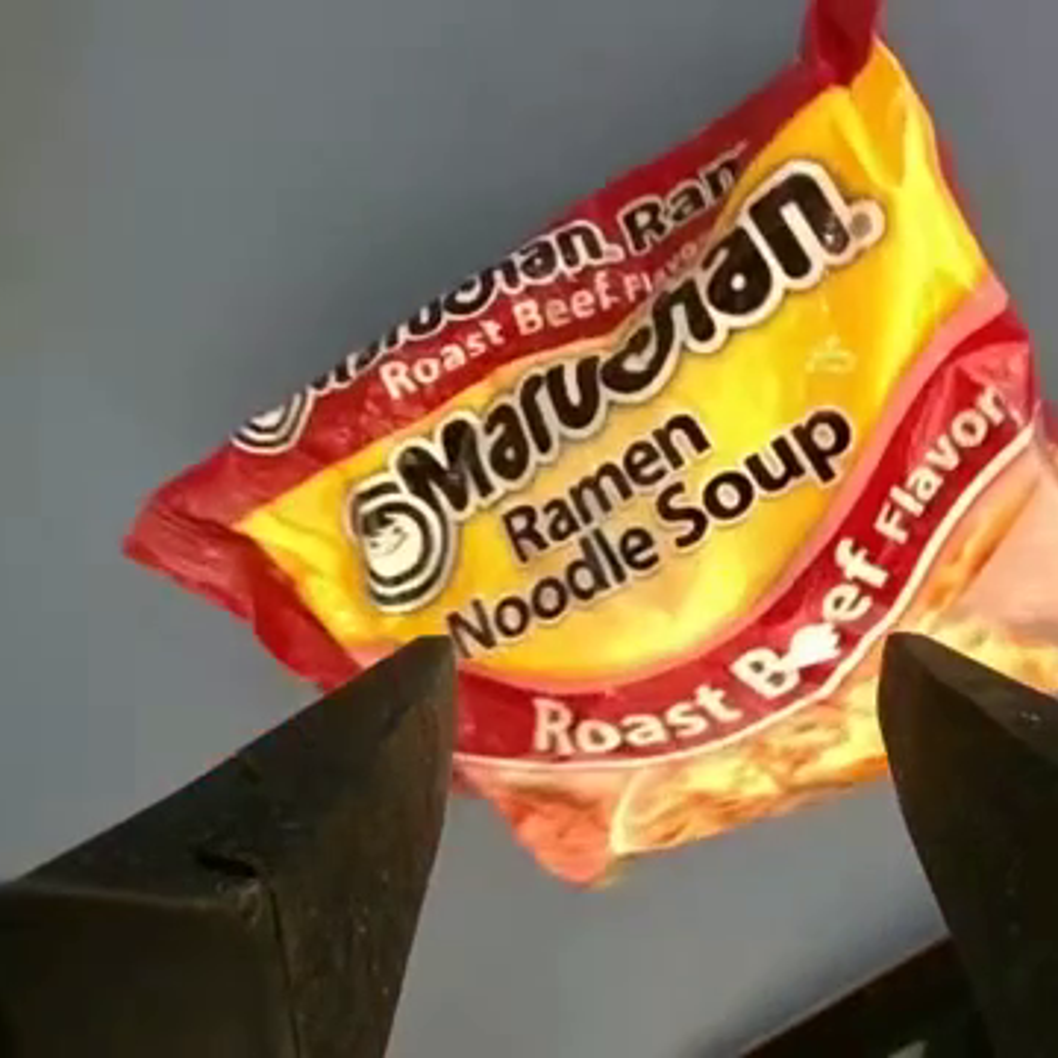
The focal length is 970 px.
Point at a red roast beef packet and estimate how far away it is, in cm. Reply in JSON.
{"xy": [665, 504], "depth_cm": 13.1}
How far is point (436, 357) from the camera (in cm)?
14.4
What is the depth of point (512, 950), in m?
0.24
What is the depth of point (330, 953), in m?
0.07
